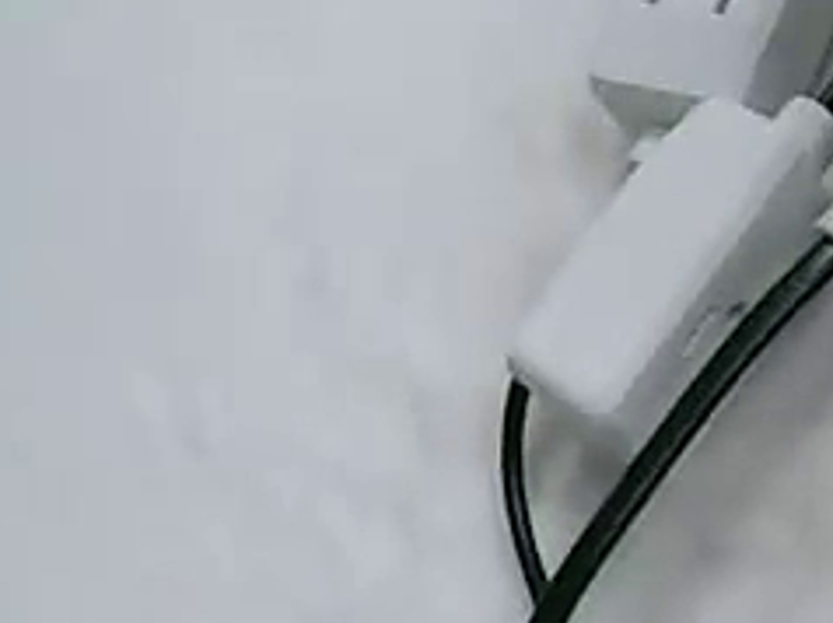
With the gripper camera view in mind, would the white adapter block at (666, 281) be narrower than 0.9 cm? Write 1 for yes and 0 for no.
0

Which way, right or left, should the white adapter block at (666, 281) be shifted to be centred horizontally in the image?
left

